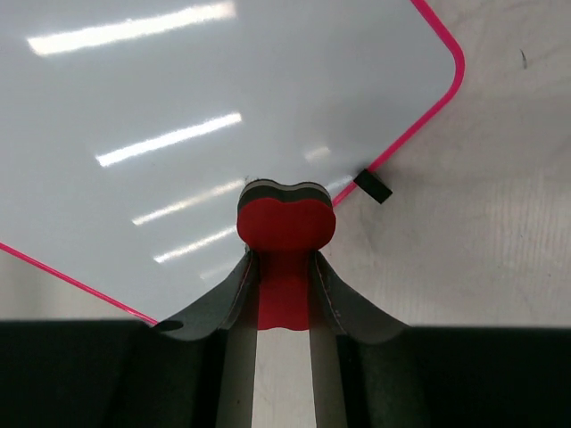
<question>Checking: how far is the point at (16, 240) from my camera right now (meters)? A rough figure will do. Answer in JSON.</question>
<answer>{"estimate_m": 0.29}</answer>
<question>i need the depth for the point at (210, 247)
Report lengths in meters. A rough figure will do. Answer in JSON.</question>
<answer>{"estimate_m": 0.30}</answer>
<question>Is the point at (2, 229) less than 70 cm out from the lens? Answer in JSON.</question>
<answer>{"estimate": true}</answer>
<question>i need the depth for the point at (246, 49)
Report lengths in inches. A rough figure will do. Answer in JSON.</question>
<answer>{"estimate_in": 8}</answer>
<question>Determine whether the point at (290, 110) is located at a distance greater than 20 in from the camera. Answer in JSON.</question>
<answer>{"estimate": false}</answer>
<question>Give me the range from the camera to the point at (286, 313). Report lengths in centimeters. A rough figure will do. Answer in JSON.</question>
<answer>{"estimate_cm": 16}</answer>
